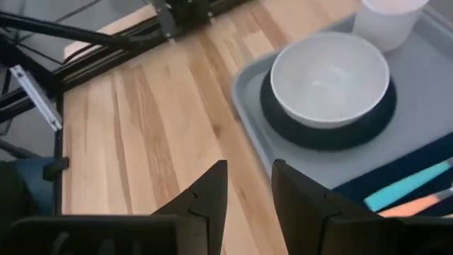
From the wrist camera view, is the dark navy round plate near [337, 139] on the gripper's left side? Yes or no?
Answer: no
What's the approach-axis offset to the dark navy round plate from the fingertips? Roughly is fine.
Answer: 8 in
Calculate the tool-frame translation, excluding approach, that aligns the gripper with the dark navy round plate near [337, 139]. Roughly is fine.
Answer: 6 in right, then 3 in down
